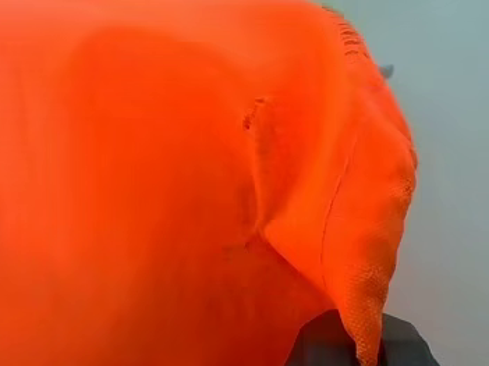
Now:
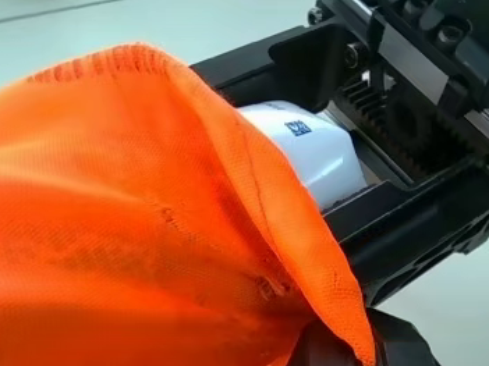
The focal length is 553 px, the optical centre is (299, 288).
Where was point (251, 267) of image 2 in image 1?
moved
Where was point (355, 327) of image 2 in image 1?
moved
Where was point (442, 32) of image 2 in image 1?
out of view
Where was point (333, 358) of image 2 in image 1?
on the gripper
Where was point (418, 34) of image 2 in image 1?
out of view
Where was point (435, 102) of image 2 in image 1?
out of view
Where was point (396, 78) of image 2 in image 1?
out of view
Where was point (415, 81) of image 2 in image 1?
out of view
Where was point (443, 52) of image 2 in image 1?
out of view
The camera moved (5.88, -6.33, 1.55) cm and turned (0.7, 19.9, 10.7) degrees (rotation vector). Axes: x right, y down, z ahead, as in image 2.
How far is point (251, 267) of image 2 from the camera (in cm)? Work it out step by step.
In image 1: it moved, so can't triangulate
Depth by eye ~ 9.3 cm
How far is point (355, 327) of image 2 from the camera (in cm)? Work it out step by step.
In image 1: it moved, so can't triangulate
Depth by eye ~ 7.9 cm
